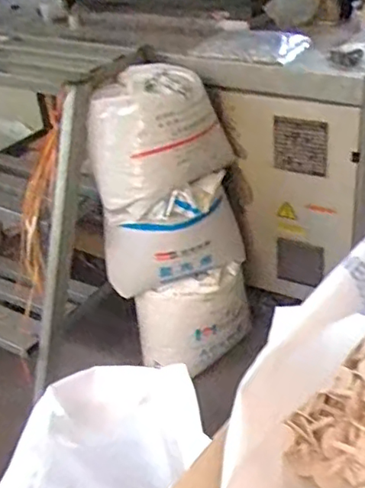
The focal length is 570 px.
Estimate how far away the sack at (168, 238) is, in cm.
143.0
